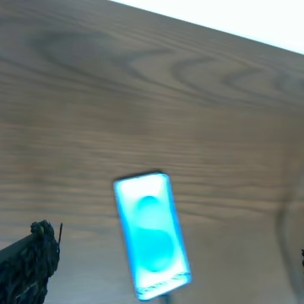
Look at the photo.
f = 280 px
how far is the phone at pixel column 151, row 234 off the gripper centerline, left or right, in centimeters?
left: 4.1
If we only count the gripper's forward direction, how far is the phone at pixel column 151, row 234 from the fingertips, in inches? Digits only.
8.2
